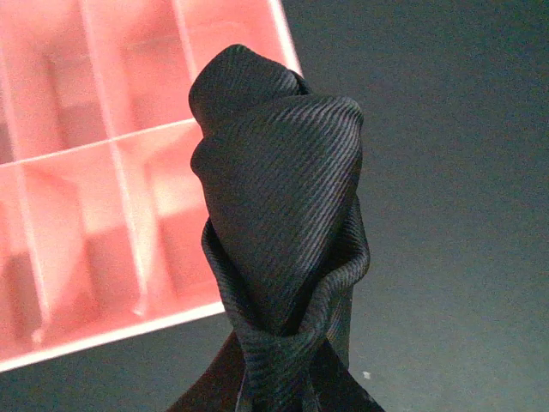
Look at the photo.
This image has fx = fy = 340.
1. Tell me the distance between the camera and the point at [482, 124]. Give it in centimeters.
Approx. 29.3 centimeters
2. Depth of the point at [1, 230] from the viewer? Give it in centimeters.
Approx. 25.7 centimeters
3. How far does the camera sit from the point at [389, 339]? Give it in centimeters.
Approx. 27.0 centimeters
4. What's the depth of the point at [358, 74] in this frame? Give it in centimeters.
Approx. 29.6 centimeters
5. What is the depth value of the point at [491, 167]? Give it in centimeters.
Approx. 28.8 centimeters
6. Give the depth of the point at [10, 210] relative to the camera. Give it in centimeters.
Approx. 25.7 centimeters
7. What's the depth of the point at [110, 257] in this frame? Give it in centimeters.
Approx. 26.8 centimeters
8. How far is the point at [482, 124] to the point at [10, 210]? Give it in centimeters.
Approx. 39.5 centimeters
